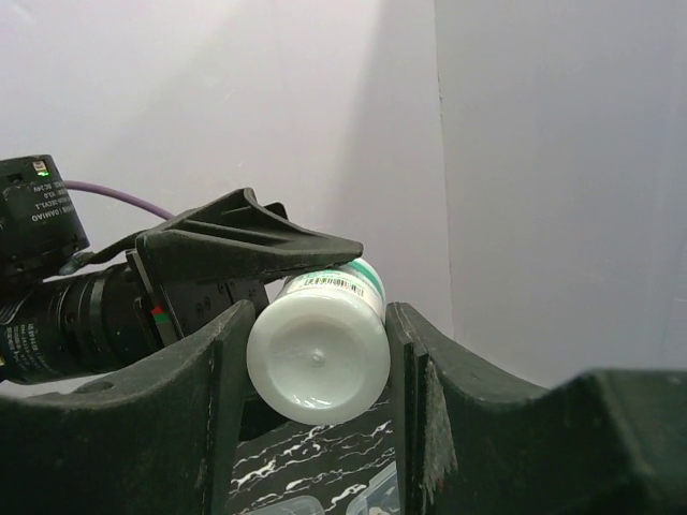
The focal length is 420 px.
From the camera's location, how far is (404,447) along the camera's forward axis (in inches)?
4.31

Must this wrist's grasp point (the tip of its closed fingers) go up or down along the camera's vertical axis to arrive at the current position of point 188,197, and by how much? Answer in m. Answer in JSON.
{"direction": "up", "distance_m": 0.113}

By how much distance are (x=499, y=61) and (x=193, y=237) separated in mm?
661

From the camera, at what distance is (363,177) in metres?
0.755

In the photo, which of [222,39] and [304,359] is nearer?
[304,359]

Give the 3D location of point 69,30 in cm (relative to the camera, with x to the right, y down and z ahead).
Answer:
(-35.0, -29.4, 53.1)

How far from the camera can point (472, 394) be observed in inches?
2.50

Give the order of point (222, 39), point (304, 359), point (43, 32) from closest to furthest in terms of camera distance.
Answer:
point (304, 359), point (43, 32), point (222, 39)

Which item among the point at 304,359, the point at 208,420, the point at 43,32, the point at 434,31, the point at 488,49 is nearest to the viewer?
the point at 208,420

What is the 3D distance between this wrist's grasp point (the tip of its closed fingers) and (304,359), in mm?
25

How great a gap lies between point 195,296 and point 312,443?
57.1cm

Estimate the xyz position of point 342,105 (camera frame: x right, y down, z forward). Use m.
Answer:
(-0.002, -0.262, 0.708)

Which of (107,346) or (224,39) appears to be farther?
(224,39)

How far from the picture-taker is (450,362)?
3.46 inches

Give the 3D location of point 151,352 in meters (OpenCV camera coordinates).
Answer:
(-0.092, 0.044, 0.202)

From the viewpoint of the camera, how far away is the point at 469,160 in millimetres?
768

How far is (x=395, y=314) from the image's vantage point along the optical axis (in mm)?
127

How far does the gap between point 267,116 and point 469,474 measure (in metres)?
0.666

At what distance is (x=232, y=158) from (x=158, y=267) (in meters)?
0.523

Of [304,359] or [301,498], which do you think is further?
[301,498]

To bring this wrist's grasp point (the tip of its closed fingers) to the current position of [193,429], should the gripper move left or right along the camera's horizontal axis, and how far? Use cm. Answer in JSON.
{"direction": "left", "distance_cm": 2.0}

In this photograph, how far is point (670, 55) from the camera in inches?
18.40

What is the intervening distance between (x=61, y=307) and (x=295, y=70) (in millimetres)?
559

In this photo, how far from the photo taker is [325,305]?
0.125m

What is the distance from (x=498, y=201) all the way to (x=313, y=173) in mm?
323

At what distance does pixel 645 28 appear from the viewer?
482 millimetres

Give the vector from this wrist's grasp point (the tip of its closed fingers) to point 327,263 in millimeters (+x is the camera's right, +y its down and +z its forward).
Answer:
(2, -16, 6)
